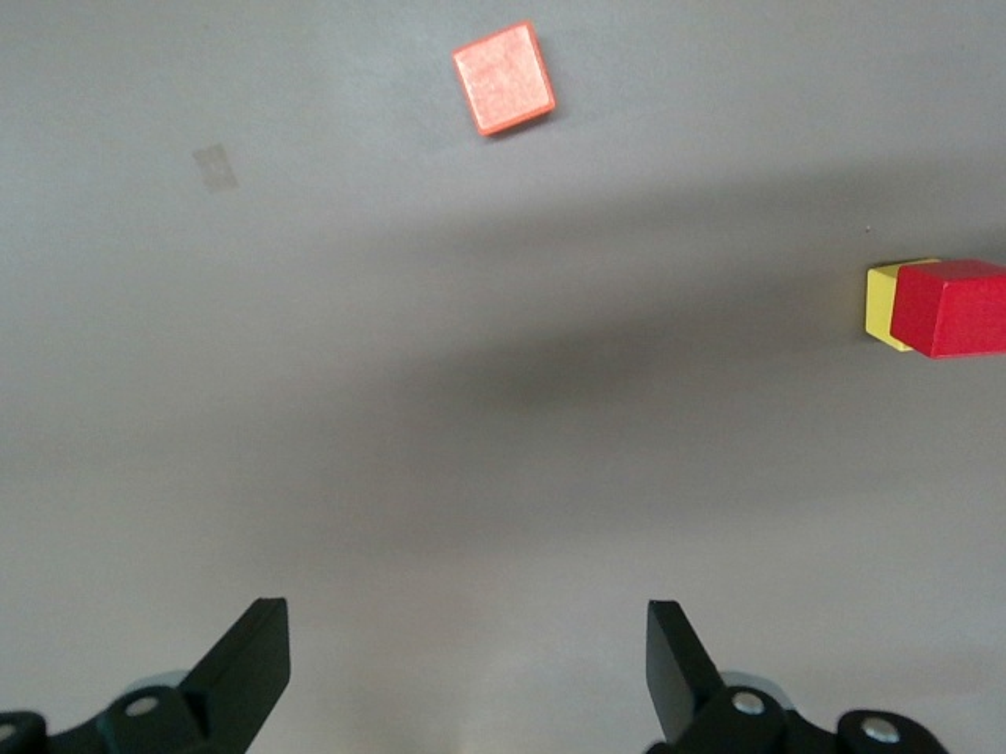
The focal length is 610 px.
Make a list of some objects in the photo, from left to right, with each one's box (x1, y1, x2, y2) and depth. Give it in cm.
- orange block: [453, 22, 555, 135]; 35.8 cm
- yellow block: [865, 258, 940, 352]; 43.6 cm
- red block: [891, 259, 1006, 358]; 36.4 cm

